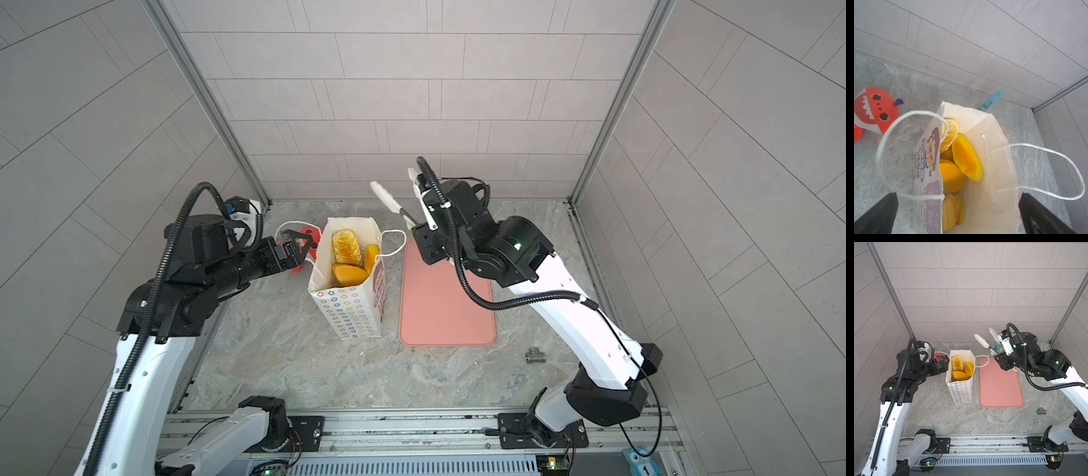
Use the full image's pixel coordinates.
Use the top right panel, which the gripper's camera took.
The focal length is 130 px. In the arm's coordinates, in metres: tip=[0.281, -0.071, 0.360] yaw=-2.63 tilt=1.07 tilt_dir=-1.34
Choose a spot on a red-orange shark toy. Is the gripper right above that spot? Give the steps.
Red-orange shark toy: pixel (859, 113)
Spot straight below the gripper: (902, 203)
Gap right in the picture: about -0.153 m
Gap up in the picture: about 0.187 m
Picture right, in the arm's axes = (cos(yaw), sin(yaw)) = (cos(-2.63), sin(-2.63)) = (-0.872, -0.490)
Picture up, in the arm's axes = (-sin(yaw), cos(yaw)) = (0.490, -0.872)
Move = gap right * picture right + gap up * picture up = -0.153 * (-0.872, -0.490) + 0.187 * (0.490, -0.872) = (0.225, -0.088) m
Target = tip + move = (0.281, -0.071) + (0.225, -0.088) = (0.506, -0.159) m
Length of the move = sqrt(0.225^2 + (-0.088)^2) = 0.242 m
Lined up (within 0.02 m)? 0.242 >= 0.02, so no
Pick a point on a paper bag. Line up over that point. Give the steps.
Paper bag: pixel (992, 162)
Spot straight below the gripper: (902, 203)
Gap right in the picture: about 0.146 m
Gap up in the picture: about 0.070 m
Picture right, in the arm's axes = (cos(yaw), sin(yaw)) = (cos(-2.63), sin(-2.63)) = (-0.872, -0.490)
Picture up, in the arm's axes = (-sin(yaw), cos(yaw)) = (0.490, -0.872)
Move = gap right * picture right + gap up * picture up = 0.146 * (-0.872, -0.490) + 0.070 * (0.490, -0.872) = (-0.093, -0.133) m
Target = tip + move = (0.281, -0.071) + (-0.093, -0.133) = (0.188, -0.204) m
Length of the move = sqrt((-0.093)^2 + (-0.133)^2) = 0.162 m
Lined up before moving (within 0.02 m)? 0.162 >= 0.02, so no
